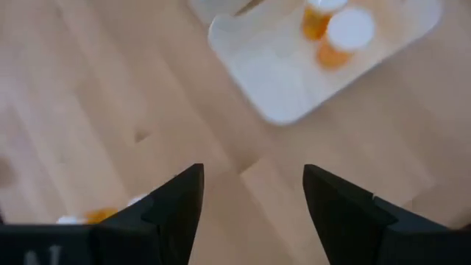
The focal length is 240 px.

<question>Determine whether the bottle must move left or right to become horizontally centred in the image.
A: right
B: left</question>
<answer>B: left</answer>
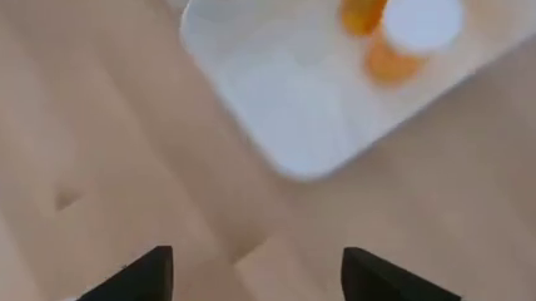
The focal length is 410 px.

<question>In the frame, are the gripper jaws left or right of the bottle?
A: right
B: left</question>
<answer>B: left</answer>
